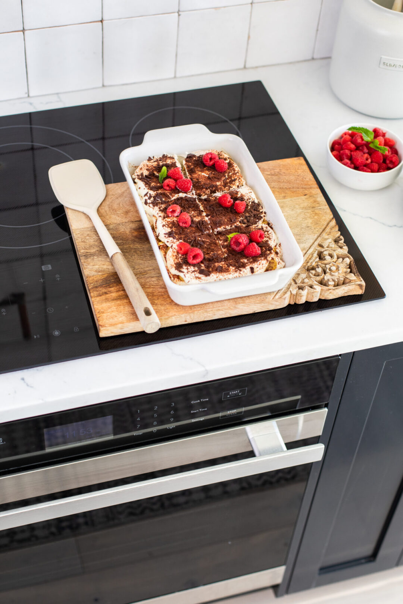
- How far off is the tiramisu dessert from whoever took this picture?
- 4 feet.
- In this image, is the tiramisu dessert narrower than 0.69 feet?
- Yes.
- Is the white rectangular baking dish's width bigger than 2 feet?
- No.
